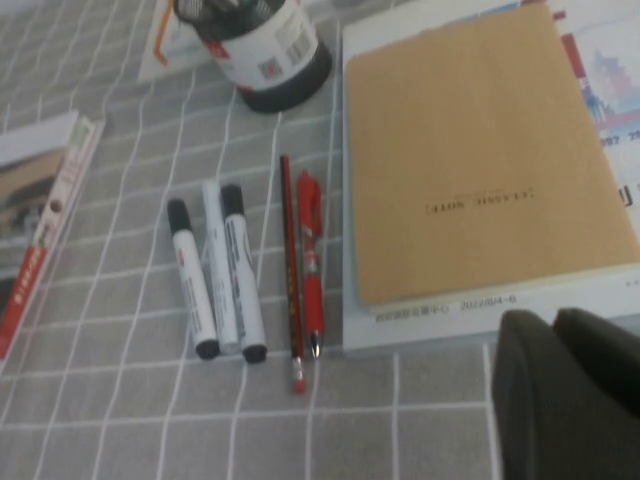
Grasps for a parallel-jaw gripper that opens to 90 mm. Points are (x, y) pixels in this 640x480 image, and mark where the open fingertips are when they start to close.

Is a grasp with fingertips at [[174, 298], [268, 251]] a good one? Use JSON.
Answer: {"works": true}

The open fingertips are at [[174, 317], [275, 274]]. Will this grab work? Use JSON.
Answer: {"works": true}

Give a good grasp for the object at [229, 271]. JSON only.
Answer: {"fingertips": [[174, 291], [267, 247]]}

